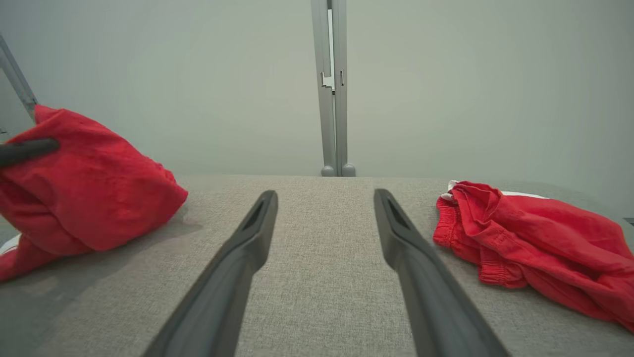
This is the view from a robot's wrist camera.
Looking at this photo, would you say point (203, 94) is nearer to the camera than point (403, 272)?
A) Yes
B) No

B) No

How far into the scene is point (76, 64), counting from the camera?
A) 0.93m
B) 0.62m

B) 0.62m

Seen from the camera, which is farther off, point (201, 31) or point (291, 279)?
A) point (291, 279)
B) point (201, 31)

B) point (201, 31)

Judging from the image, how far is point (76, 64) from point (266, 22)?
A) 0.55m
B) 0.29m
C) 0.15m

A) 0.55m

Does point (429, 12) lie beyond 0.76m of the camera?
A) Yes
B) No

B) No

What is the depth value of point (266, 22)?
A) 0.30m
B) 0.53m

B) 0.53m

